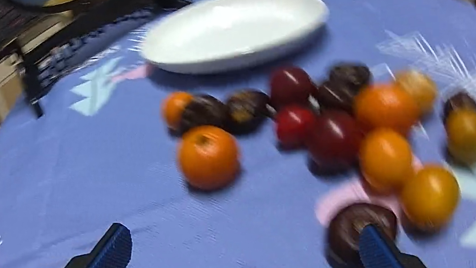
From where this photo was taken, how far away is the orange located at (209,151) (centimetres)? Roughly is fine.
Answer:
Its depth is about 18 centimetres.
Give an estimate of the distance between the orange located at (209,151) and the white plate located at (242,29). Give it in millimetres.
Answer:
I'd say 267 millimetres.
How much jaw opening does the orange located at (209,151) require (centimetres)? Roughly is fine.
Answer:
I'd put it at 4 centimetres.
